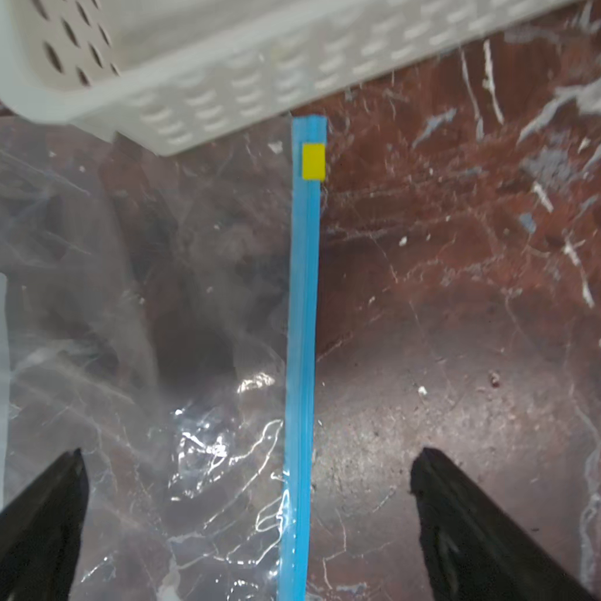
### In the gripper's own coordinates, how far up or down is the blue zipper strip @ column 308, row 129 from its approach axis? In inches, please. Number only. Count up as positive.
2.2

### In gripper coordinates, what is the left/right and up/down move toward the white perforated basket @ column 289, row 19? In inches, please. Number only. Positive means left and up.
-0.3, 3.6

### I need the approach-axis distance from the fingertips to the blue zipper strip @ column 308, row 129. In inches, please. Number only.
4.2

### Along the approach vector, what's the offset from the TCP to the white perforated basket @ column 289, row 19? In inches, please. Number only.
1.5

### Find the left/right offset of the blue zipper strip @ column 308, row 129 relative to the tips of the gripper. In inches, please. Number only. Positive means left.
-1.0

